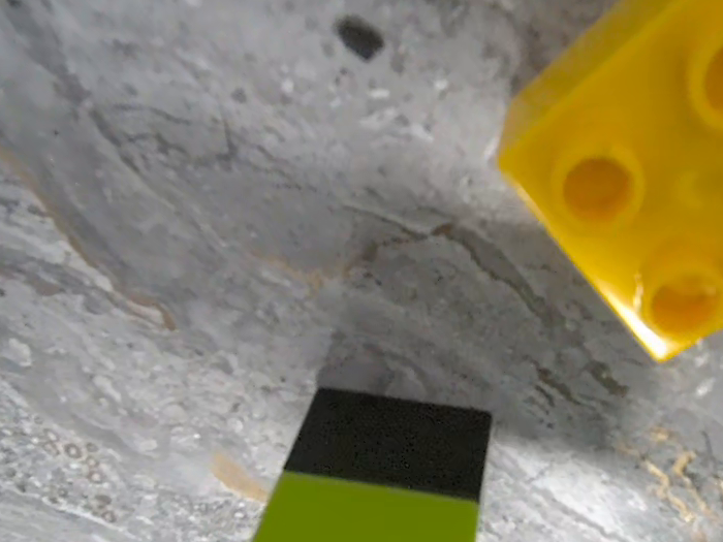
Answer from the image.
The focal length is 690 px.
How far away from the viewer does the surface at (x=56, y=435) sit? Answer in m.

0.142 m

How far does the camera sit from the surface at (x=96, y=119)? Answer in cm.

10.7 cm

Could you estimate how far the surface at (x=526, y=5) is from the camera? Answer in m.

0.085 m

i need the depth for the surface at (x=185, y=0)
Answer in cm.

9.6 cm

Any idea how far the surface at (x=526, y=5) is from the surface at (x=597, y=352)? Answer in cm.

4.8 cm

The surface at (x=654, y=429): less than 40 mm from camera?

no

